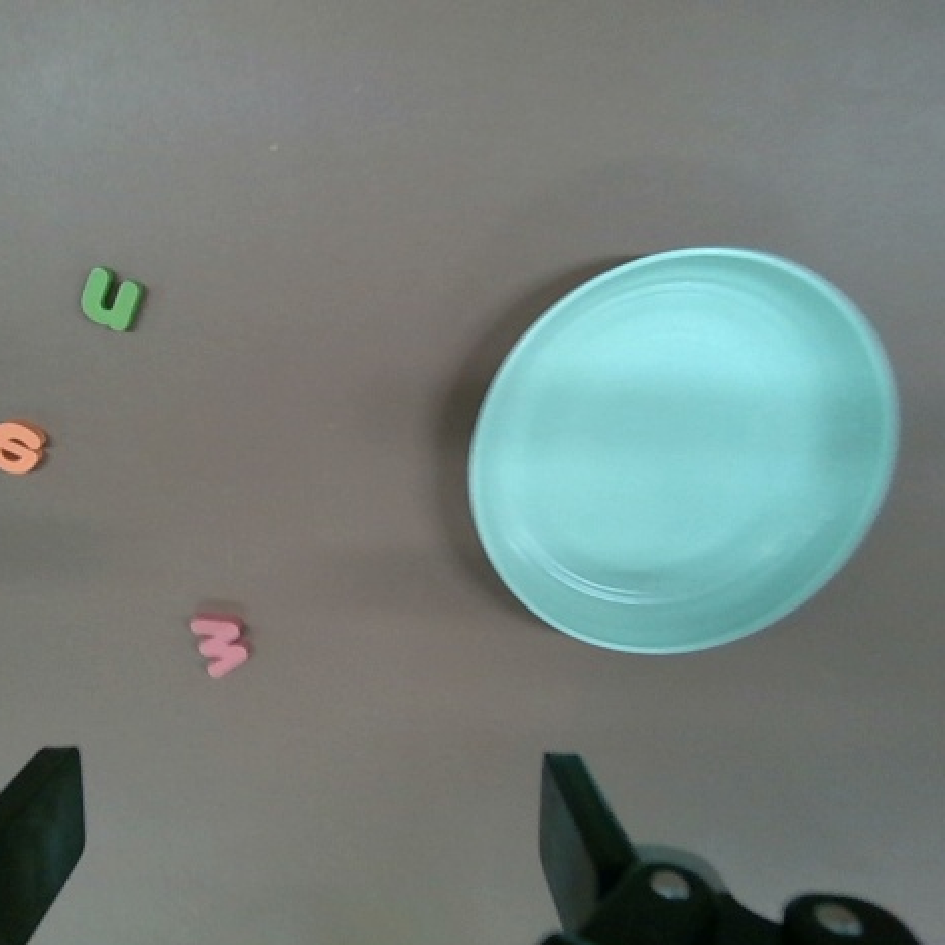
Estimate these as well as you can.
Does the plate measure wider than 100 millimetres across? yes
